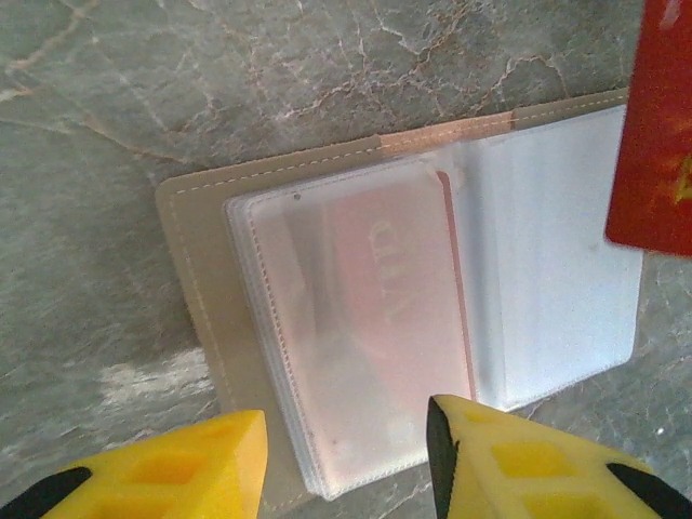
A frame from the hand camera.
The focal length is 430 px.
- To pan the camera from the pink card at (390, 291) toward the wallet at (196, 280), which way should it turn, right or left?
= left
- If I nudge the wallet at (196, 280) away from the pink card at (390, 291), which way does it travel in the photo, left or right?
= left
